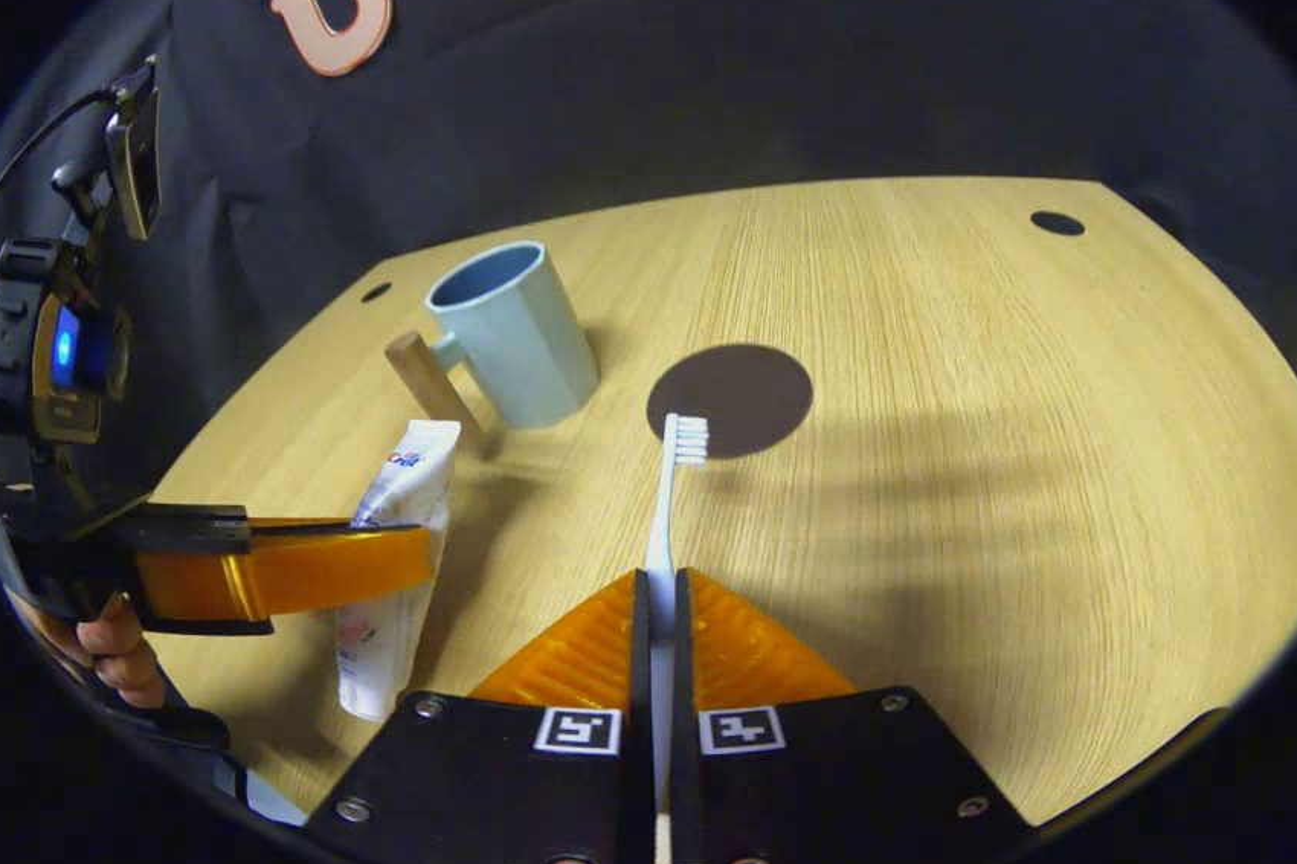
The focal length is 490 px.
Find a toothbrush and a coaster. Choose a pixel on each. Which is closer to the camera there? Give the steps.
Toothbrush: at (662, 542), depth ~ 15.3 cm
Coaster: at (730, 399), depth ~ 29.9 cm
Depths: 15.3 < 29.9
Answer: toothbrush
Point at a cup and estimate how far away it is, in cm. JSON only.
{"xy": [514, 332], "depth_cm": 26.5}
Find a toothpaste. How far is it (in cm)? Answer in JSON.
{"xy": [380, 651], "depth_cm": 15.7}
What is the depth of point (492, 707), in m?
0.064
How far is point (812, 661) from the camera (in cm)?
8.9
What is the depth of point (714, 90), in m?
0.450
